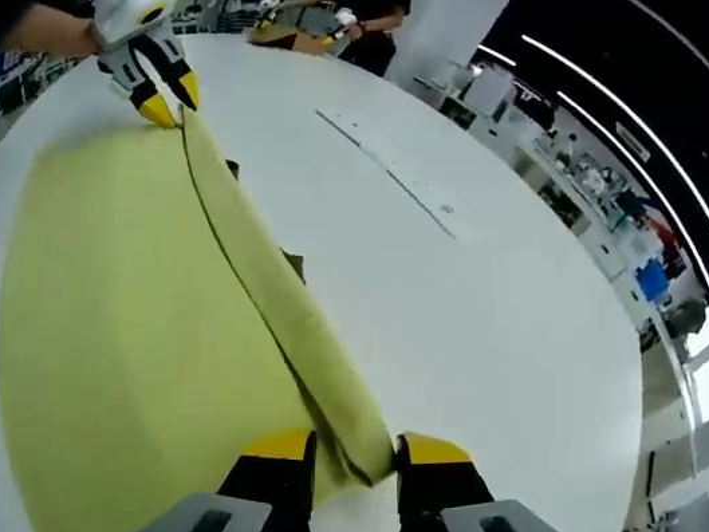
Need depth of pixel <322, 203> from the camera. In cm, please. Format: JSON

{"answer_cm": 23.4}

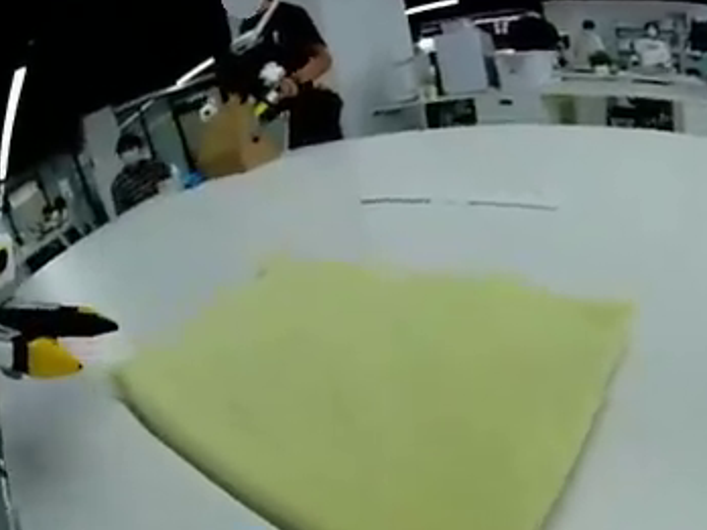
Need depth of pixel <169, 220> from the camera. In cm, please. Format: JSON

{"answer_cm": 104.4}

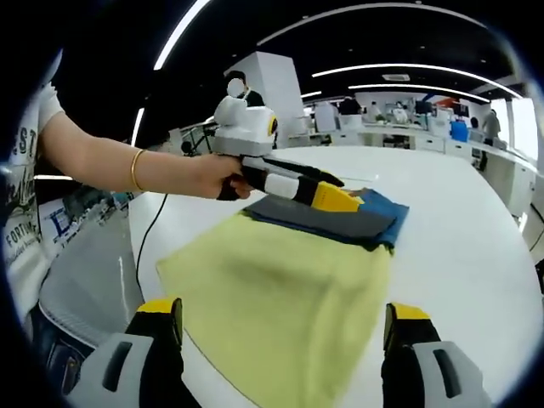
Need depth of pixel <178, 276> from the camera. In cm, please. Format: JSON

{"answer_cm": 26.1}

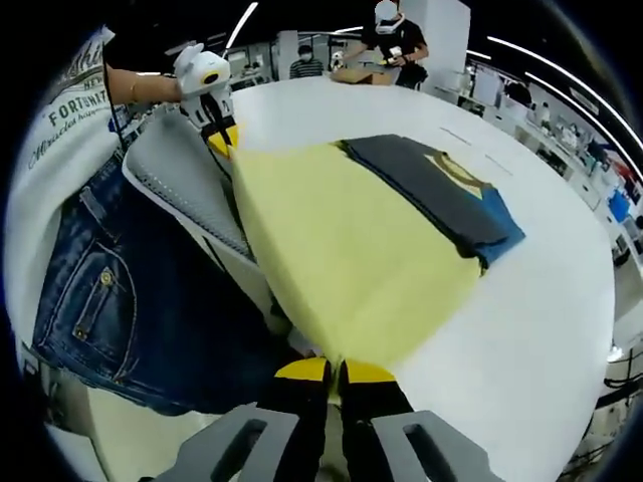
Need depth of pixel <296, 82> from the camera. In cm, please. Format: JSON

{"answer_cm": 105.2}

